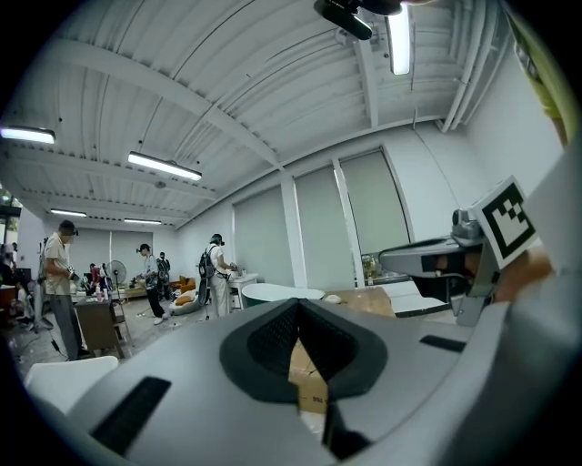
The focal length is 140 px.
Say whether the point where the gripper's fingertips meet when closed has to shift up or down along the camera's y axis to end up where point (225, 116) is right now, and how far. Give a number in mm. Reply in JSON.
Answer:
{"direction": "up", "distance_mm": 1489}

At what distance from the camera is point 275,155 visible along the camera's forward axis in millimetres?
2258

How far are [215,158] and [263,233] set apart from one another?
5.522ft

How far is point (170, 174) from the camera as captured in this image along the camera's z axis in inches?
79.77

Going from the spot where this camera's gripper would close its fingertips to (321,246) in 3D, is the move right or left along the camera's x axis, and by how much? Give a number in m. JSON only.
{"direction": "right", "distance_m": 0.452}

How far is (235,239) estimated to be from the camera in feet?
10.319

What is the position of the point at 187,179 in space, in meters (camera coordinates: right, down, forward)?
(-2.218, -1.093, 2.371)

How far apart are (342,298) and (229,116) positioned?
2.601 meters

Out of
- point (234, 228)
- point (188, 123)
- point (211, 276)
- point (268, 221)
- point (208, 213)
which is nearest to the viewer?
point (188, 123)

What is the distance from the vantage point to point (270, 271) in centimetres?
263.0

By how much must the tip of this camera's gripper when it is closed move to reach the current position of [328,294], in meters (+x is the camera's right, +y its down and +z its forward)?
(0.454, 0.767, 1.561)

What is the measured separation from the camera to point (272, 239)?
8.741ft

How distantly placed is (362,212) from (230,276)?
259.4cm

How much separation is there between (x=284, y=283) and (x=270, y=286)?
27.0 cm

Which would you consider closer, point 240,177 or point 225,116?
point 225,116

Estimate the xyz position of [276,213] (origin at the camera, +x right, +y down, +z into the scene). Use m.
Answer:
(-0.322, -0.358, 2.666)

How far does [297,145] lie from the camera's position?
7.032ft

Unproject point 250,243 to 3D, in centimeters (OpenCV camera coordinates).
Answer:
(-93.6, 25.9, 292.3)

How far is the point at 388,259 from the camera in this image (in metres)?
0.142

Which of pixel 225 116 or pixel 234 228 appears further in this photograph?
pixel 234 228

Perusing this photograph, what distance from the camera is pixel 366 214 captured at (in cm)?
190.3

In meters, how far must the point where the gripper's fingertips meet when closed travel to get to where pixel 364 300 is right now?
1.320

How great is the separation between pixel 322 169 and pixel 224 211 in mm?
2593

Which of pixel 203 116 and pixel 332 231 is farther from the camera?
pixel 332 231

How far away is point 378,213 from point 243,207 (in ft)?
9.160

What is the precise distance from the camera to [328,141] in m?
1.891

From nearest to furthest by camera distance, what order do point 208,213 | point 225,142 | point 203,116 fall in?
1. point 203,116
2. point 225,142
3. point 208,213
